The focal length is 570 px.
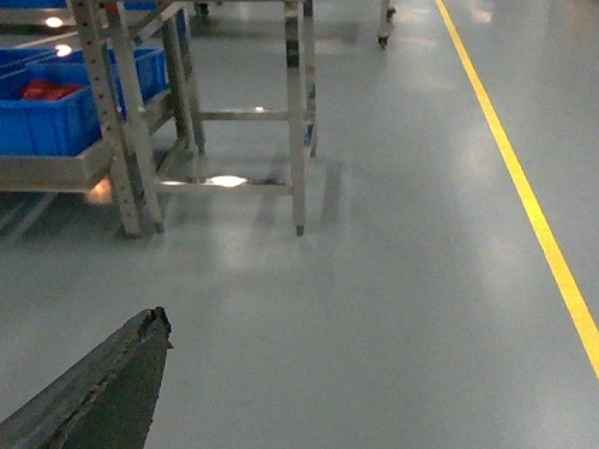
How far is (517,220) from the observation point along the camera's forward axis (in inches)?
75.16

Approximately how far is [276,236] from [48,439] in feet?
5.958

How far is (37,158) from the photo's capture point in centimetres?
160.1

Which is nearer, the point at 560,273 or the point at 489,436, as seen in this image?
the point at 489,436

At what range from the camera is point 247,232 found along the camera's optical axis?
1918mm

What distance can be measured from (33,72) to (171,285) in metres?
0.929

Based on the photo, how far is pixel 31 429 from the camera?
7.3 centimetres

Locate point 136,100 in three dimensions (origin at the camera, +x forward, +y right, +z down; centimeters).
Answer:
(166.8, -47.1, -36.0)

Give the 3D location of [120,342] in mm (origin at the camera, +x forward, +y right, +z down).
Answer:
(90, -27, 18)

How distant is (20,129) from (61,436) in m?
1.722

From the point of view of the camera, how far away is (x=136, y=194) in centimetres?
185.2

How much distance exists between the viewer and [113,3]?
59.51 inches

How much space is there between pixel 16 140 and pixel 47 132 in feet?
0.313

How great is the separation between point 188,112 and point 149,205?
59.2 cm

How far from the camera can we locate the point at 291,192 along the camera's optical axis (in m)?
1.804

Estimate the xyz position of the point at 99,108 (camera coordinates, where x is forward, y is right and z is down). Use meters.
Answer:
(1.638, -0.564, -0.332)

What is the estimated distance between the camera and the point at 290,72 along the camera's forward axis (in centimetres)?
156.6

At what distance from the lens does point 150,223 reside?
1.974m

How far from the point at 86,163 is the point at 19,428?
1654 millimetres
